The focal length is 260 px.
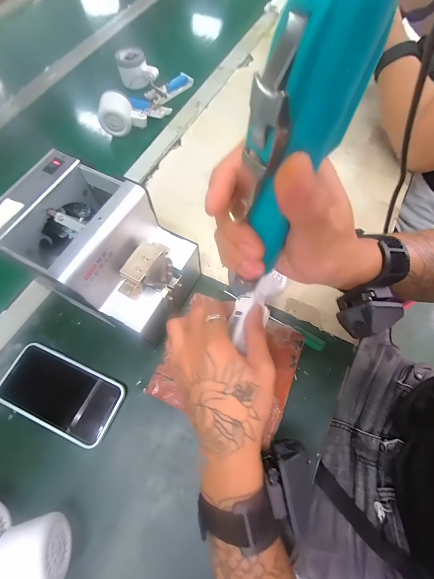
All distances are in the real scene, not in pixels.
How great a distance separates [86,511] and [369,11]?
16.19 inches

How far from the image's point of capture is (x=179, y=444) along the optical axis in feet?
1.014

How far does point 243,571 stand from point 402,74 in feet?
2.142

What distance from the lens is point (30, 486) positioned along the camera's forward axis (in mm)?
277

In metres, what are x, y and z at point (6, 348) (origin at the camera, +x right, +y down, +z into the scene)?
(-0.274, 0.076, 0.343)

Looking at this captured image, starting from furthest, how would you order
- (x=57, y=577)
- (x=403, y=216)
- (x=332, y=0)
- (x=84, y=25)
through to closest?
(x=84, y=25), (x=403, y=216), (x=57, y=577), (x=332, y=0)

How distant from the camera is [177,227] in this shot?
0.420 metres

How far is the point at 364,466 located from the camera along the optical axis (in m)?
0.383

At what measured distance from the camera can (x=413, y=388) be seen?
0.422 metres

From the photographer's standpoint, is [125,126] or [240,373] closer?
[240,373]

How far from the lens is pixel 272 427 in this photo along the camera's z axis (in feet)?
0.888

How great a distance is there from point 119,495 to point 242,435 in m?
0.172

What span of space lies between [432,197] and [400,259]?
41.3cm

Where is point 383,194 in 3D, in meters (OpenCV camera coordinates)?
(0.269, -0.154, 0.428)

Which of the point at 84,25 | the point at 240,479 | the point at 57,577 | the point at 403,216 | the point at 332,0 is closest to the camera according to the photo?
the point at 332,0

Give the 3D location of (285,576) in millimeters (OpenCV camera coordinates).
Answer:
(52, 215, 198)

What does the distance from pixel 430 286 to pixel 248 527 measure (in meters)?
0.270

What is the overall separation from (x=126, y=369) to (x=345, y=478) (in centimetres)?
36.4

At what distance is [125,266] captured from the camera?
276 mm

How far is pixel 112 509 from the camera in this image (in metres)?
0.275

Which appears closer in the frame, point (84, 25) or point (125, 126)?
point (125, 126)

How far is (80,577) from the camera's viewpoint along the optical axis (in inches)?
9.96

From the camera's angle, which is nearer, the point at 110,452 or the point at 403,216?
the point at 110,452
